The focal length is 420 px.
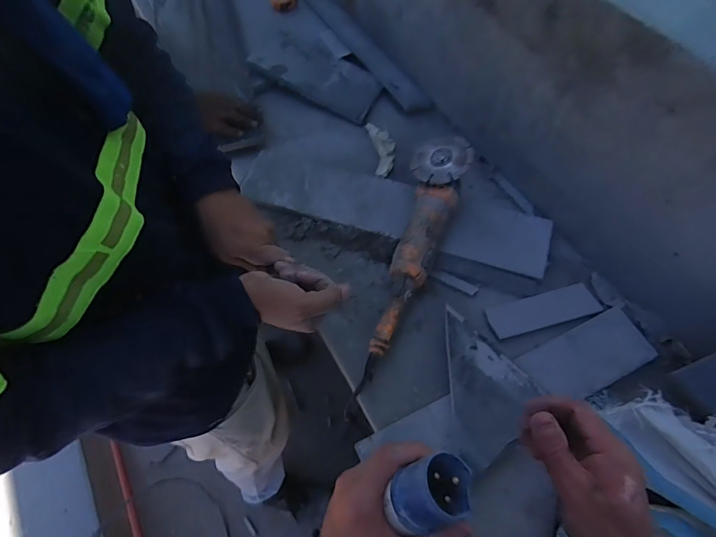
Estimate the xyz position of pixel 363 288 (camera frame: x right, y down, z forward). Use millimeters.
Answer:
(10, 36, 738)

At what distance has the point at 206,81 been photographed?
0.94 meters

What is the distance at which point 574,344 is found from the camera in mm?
656

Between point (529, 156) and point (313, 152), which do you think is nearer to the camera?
point (529, 156)

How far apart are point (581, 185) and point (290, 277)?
0.51 meters

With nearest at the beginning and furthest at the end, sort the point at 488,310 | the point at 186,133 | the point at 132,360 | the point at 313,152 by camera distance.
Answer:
the point at 132,360 → the point at 186,133 → the point at 488,310 → the point at 313,152

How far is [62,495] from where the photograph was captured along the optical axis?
1039mm

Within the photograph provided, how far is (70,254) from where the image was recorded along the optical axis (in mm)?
349

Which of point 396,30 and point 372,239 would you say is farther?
point 396,30

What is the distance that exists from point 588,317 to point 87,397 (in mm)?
683

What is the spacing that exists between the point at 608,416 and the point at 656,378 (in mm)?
187

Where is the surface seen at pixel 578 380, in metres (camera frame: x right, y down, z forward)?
(0.324, 0.164, 0.616)

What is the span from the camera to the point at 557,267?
726 millimetres

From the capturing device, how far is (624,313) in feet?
2.23

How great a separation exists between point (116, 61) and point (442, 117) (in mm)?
646

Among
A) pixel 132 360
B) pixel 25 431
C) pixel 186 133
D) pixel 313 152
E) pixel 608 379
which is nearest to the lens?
pixel 25 431

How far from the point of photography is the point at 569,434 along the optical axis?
33.0 centimetres

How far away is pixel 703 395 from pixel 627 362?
3.81 inches

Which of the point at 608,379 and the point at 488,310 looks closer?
the point at 608,379

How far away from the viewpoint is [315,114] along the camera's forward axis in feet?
3.05

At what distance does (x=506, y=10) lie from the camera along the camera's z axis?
643 millimetres

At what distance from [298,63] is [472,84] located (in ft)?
1.32

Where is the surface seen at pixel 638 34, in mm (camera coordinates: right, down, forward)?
(331, -277, 495)
